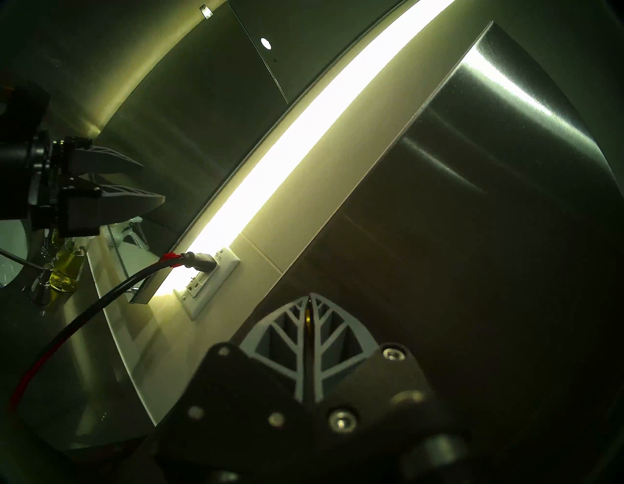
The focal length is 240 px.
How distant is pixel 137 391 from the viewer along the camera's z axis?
347mm

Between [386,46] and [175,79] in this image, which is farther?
[175,79]

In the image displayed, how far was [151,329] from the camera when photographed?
1.229ft

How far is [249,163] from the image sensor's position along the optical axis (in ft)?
1.12

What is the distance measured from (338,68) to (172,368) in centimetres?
53.6

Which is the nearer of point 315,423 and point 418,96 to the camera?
point 315,423

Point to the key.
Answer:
(308,317)

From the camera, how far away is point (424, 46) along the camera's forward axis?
351 mm

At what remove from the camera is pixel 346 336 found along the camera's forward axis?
9.1 centimetres

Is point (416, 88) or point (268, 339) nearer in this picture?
point (268, 339)

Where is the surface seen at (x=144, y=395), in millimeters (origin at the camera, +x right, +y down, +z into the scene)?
(-277, 263, 342)

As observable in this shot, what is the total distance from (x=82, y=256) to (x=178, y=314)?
10.11 inches

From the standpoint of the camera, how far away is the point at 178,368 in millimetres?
333

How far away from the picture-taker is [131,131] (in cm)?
63.1

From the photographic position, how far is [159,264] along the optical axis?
28.0 cm

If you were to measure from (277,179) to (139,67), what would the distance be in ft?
2.71

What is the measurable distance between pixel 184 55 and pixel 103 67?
289 mm

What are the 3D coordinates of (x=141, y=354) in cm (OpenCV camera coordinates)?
(-29.0, 19.8, 36.8)
